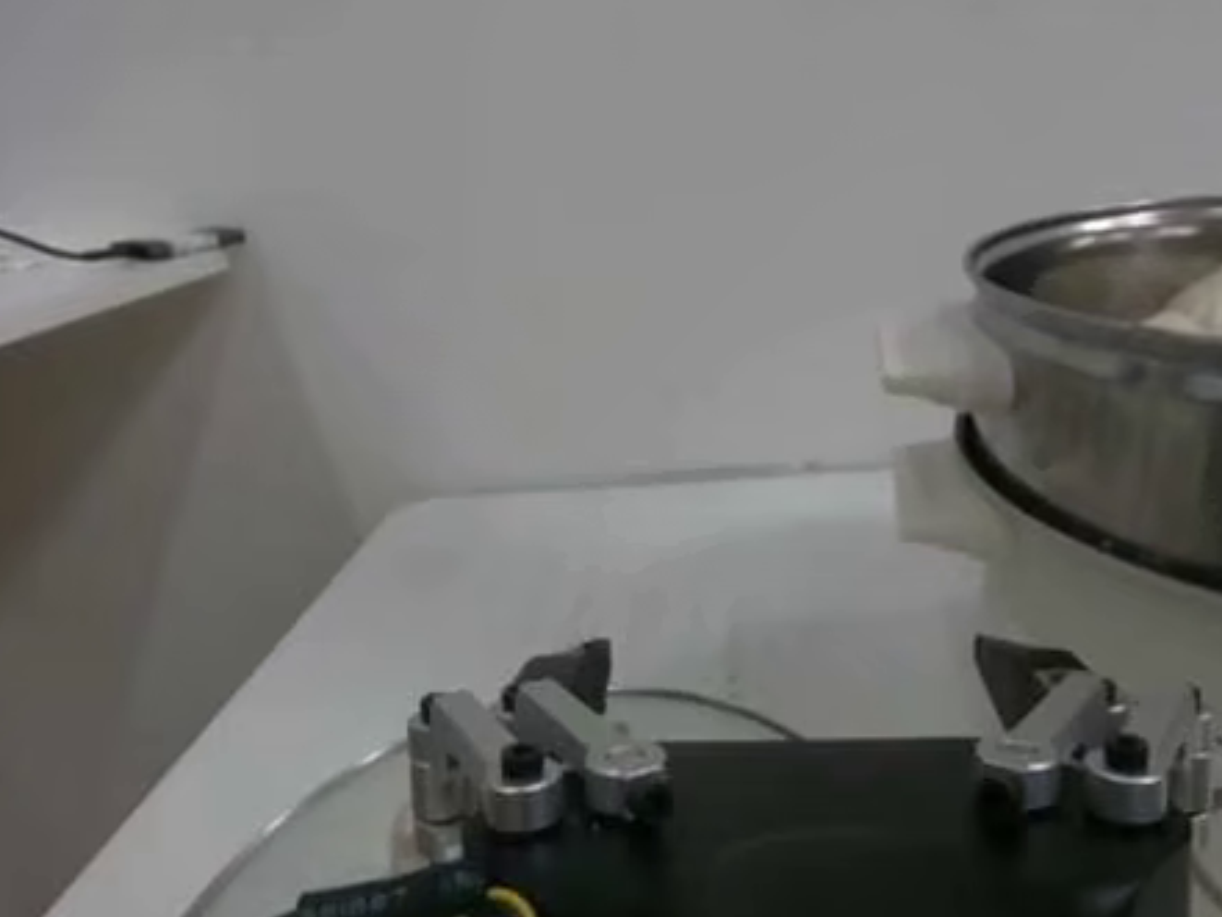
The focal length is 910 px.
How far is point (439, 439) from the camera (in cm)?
71.8
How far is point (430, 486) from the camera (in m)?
0.732
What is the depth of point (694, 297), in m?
0.674
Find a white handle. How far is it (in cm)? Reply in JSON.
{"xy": [946, 367], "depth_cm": 32.1}
